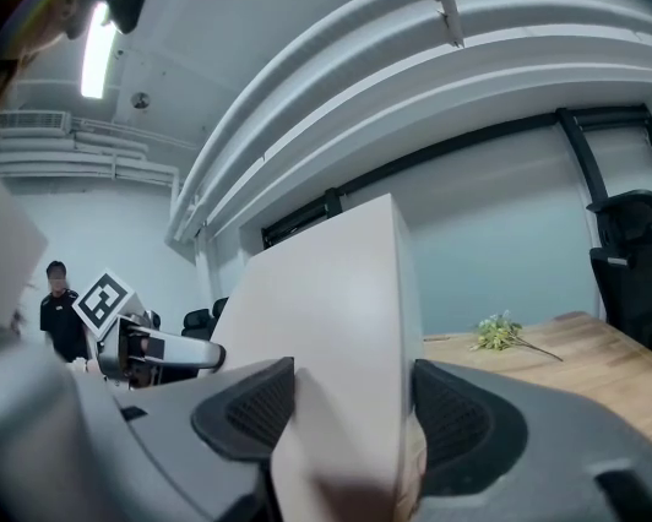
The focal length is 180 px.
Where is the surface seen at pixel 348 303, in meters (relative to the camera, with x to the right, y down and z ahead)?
(0.013, 0.024, 0.101)

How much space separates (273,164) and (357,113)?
2.239 ft

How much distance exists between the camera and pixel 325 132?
1.045m

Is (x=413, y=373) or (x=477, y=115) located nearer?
(x=413, y=373)

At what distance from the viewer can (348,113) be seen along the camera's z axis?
90.1cm

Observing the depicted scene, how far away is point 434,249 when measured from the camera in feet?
3.311

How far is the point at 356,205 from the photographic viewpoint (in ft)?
4.404

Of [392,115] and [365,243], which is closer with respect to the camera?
[365,243]

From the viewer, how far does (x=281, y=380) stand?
8.2 cm

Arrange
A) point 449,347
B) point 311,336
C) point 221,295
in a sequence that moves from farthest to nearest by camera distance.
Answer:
point 221,295, point 449,347, point 311,336

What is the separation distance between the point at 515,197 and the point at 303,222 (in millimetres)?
1528

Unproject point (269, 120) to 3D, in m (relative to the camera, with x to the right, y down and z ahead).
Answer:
(-0.328, -0.758, 0.868)

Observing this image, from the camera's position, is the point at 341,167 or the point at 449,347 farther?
the point at 341,167

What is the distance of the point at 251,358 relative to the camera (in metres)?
0.121

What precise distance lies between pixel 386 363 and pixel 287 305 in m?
0.076

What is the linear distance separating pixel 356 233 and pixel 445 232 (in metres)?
1.096

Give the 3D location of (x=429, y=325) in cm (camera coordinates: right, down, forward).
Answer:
(66.4, 41.9, 103.4)

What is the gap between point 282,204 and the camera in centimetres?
147.1

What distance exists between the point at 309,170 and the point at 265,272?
1.158m

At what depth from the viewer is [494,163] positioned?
736 mm

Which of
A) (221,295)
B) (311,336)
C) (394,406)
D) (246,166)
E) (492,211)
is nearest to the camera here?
(394,406)

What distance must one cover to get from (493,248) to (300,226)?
4.743 feet

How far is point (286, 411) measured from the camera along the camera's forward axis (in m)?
0.082
